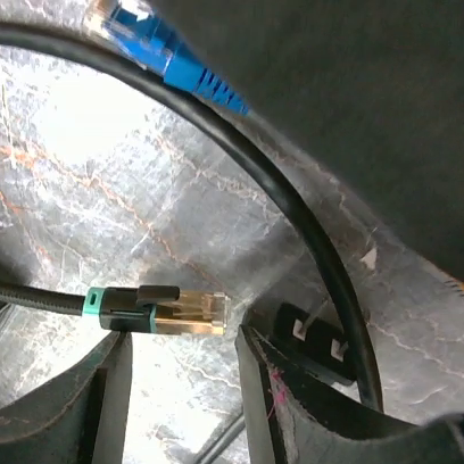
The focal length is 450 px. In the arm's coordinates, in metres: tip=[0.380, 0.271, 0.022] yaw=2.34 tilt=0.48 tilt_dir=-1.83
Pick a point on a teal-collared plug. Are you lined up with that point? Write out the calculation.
Teal-collared plug: pixel (146, 309)
Where the gripper would land: (192, 321)
Error right in the picture ≈ -0.006 m
Error up in the picture ≈ 0.020 m
Picture right, in the arm's axes = (cos(yaw), sin(yaw)) = (cos(2.34), sin(2.34)) = (-0.696, 0.718)
Picture up, in the arm's axes = (-sin(yaw), cos(yaw)) = (-0.718, -0.696)
Move = error right × picture right + error up × picture up = -0.006 × (-0.696, 0.718) + 0.020 × (-0.718, -0.696) = (-0.010, -0.018) m
Target = tip + move = (0.380, 0.271) + (-0.010, -0.018) = (0.370, 0.253) m
Length of the move = √((-0.010)² + (-0.018)²) = 0.021 m
Lined up (within 0.02 m)? 0.021 ≥ 0.02, so no
